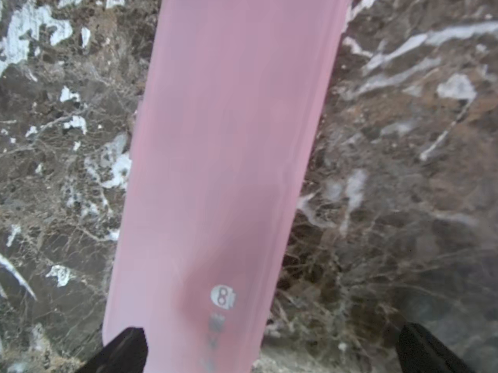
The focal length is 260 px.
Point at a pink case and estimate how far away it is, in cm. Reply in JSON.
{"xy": [251, 19], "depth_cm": 11.5}
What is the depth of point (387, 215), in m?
0.114
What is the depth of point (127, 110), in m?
0.134
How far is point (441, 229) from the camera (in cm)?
11.0
